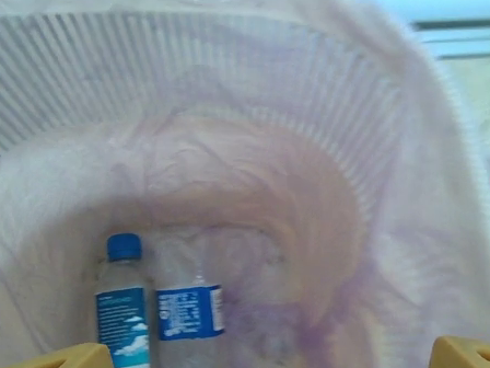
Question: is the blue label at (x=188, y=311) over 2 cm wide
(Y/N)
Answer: Y

